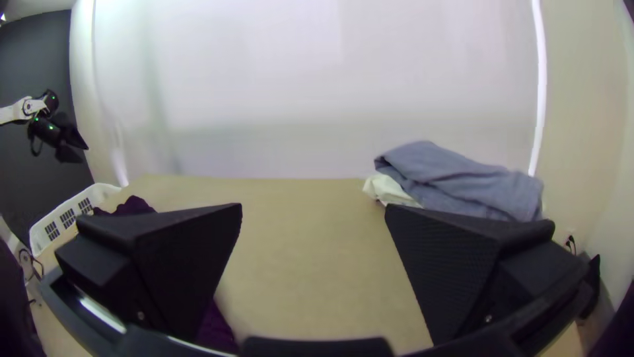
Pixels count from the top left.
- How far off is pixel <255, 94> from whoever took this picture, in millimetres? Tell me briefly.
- 631mm or so.
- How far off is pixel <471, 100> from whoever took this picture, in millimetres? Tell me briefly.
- 497mm or so.
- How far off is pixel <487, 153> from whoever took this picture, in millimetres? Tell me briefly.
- 534mm or so.
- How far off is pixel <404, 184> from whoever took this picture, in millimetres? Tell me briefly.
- 346mm or so.
